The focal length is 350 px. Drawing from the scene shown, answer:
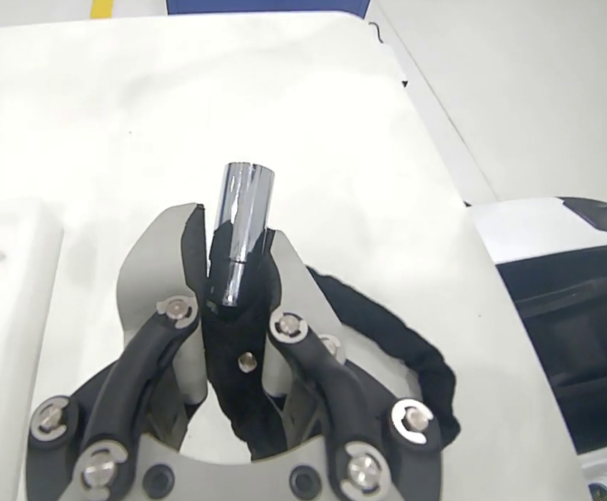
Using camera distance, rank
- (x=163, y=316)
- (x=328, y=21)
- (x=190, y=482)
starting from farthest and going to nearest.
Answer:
(x=328, y=21) → (x=163, y=316) → (x=190, y=482)

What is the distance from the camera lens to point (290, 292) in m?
0.102

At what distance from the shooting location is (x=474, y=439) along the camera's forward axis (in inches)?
10.72

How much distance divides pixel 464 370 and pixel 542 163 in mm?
1466

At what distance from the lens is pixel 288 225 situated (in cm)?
33.2

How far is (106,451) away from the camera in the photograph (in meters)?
0.057

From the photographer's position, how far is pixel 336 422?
0.069m

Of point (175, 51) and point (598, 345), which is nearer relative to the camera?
point (175, 51)

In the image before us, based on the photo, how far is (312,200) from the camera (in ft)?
1.151

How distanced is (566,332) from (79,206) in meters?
0.789

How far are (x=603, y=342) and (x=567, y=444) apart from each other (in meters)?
0.470

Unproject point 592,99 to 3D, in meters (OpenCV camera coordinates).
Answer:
(1.329, -0.693, 1.723)

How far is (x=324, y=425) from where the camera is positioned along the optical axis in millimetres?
72

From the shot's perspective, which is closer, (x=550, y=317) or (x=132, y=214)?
(x=132, y=214)

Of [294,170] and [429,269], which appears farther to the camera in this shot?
[294,170]

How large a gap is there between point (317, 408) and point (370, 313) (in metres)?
0.222

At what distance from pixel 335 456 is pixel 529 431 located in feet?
0.953

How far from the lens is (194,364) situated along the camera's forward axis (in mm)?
87

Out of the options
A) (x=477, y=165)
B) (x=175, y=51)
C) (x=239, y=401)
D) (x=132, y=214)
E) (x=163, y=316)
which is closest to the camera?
(x=163, y=316)

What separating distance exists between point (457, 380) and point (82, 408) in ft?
0.938

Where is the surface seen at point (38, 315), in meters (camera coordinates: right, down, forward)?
(-0.207, 0.052, 0.236)

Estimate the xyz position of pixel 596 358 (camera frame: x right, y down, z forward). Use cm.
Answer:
(48.9, 18.0, 64.0)

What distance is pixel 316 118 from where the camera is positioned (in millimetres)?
407
